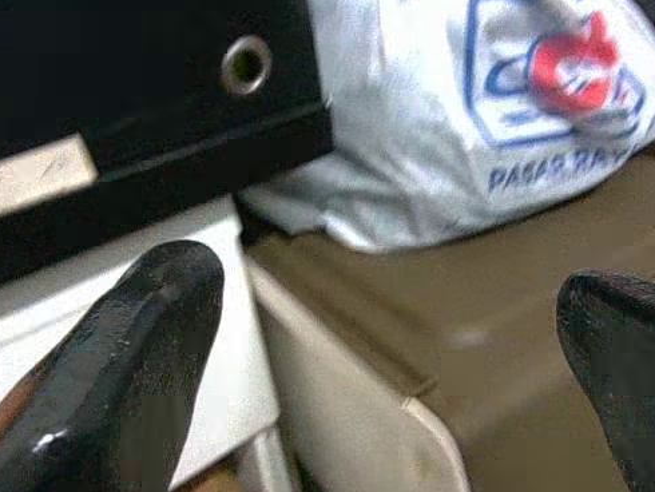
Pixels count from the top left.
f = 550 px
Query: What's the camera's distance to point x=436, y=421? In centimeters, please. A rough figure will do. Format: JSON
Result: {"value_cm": 21}
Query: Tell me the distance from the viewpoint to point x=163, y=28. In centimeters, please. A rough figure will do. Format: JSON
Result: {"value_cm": 24}
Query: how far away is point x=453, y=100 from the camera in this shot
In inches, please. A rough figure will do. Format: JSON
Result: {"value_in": 13}
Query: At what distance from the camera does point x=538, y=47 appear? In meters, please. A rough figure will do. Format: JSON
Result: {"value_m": 0.34}
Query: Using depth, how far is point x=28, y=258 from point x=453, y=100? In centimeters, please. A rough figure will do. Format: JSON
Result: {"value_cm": 24}
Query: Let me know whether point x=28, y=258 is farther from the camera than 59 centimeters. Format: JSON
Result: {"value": false}
